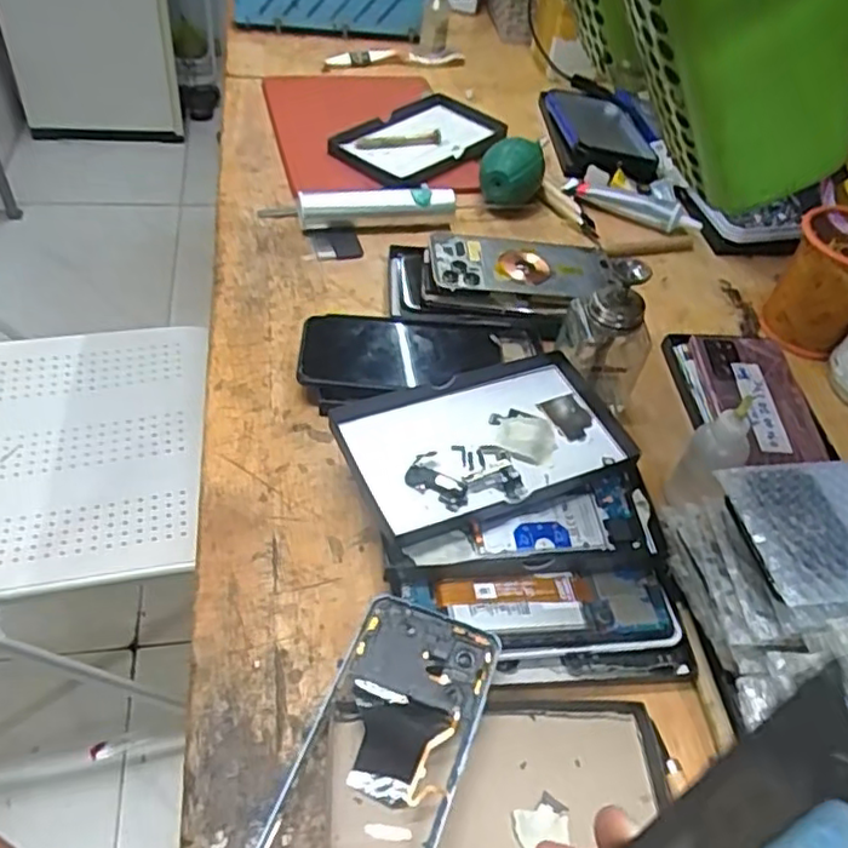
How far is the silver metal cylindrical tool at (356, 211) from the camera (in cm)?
68.9
